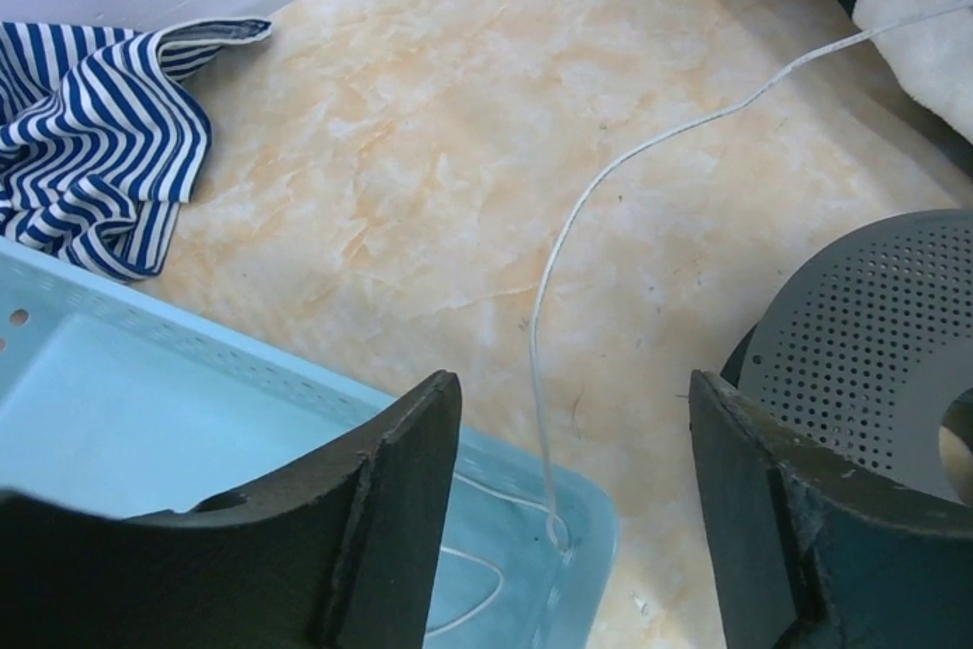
To line up with the striped cloth at (x=90, y=132), the gripper must shift left.
In the gripper's forward direction, the gap from the tips to the striped cloth at (x=90, y=132) measures 0.183m.
Compared with the jaws, the grey spool at (x=955, y=304) is off to the right.
Along the gripper's pointing direction, the grey spool at (x=955, y=304) lies ahead of the fingertips by 0.070m.
